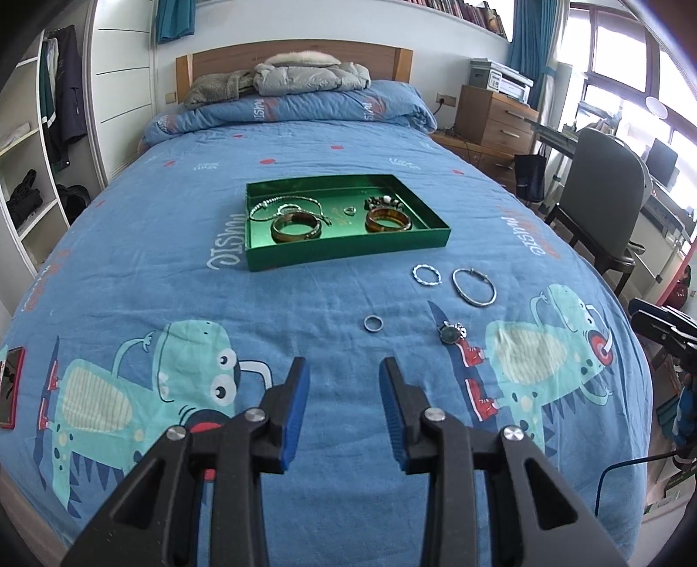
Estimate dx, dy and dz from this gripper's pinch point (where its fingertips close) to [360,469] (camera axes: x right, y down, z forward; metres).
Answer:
(0.013, 0.113, 0.060)

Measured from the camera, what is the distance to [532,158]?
1307mm

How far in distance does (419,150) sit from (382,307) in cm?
81.6

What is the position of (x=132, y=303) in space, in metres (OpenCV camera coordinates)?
(-0.289, 0.013, 0.280)

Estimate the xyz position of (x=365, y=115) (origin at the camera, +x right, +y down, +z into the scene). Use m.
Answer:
(0.103, -0.907, 1.144)

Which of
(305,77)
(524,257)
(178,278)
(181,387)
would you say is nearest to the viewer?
(181,387)

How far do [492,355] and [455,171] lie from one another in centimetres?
67.5

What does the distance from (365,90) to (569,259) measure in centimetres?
126.5

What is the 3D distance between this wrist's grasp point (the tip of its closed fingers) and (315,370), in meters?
0.131

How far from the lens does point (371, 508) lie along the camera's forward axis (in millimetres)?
167

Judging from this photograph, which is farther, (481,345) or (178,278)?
(178,278)

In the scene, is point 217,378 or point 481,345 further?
point 481,345

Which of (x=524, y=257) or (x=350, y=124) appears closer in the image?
(x=524, y=257)

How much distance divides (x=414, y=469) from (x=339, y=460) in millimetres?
162

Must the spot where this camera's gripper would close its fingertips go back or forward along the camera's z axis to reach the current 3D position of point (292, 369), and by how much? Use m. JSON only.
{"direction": "back", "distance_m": 0.019}

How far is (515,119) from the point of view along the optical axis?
128.8 cm

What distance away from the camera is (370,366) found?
257mm

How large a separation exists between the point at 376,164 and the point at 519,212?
41.1cm

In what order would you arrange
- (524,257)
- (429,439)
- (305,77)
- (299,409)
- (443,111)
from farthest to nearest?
(443,111), (305,77), (524,257), (299,409), (429,439)

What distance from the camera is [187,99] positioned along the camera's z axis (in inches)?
34.76

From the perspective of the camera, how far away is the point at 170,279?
12.27 inches

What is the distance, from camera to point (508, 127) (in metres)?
1.338

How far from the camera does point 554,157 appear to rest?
4.573 ft

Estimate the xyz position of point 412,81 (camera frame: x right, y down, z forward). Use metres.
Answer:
(0.481, -1.508, 1.412)

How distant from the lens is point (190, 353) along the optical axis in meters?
0.247

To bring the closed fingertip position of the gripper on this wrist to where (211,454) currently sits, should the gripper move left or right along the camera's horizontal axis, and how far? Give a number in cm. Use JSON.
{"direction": "left", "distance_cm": 3.8}

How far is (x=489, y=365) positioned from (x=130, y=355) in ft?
1.367
